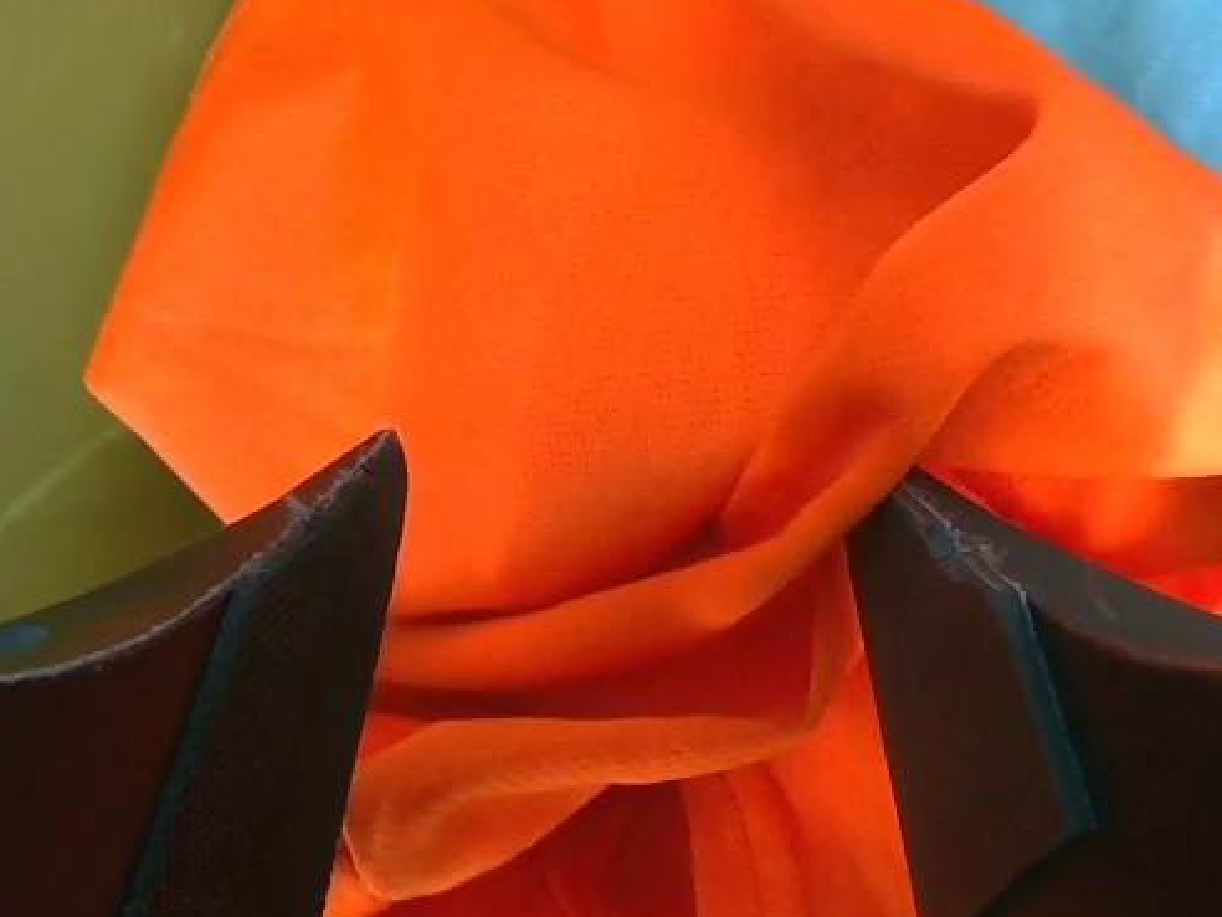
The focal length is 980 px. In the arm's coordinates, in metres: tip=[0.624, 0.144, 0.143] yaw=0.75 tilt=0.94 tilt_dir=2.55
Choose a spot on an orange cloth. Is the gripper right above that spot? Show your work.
Orange cloth: pixel (587, 177)
Spot straight below the gripper: (647, 453)
Offset right in the image ≈ -0.015 m
Offset up in the image ≈ 0.047 m
Image right, in the arm's axes = (cos(yaw), sin(yaw)) = (cos(0.75), sin(0.75)) = (0.732, 0.682)
Image up, in the arm's axes = (-sin(yaw), cos(yaw)) = (-0.682, 0.732)
Move = offset right × image right + offset up × image up = -0.015 × (0.732, 0.682) + 0.047 × (-0.682, 0.732) = (-0.043, 0.024) m
Goal = tip + move = (0.624, 0.144) + (-0.043, 0.024) = (0.581, 0.168) m
Distance to move = √((-0.043)² + 0.024²) = 0.049 m
Lined up (within 0.02 m)? 0.049 ≥ 0.02, so no
